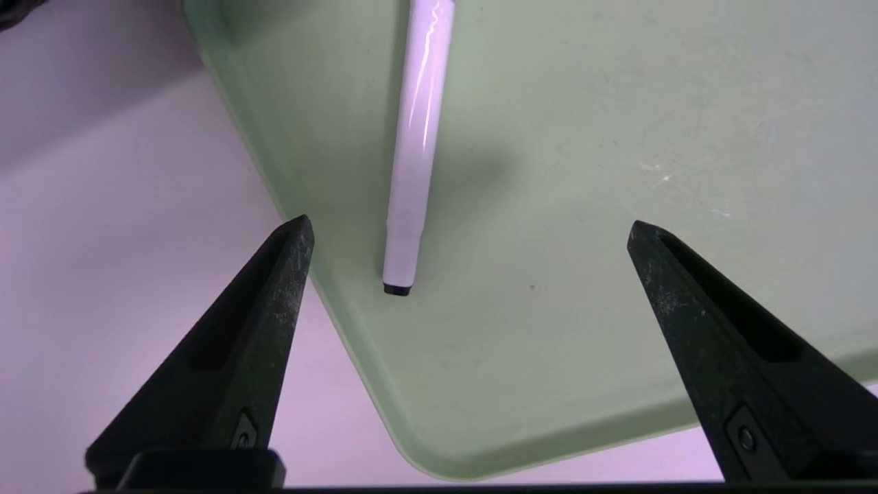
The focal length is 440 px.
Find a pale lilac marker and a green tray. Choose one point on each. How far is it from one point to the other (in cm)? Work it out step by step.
Pale lilac marker: at (434, 52), depth ≈ 16.2 cm
Green tray: at (672, 114), depth ≈ 17.5 cm
Offset across the image ≈ 9.6 cm
Depth offset = 17.5 - 16.2 = 1.3 cm
Straight-line distance = √(offset across the image² + depth offset²) = √(9.6² + 1.3²) = 9.7 cm
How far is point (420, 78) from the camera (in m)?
0.17
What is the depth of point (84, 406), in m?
0.24
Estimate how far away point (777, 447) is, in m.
0.07
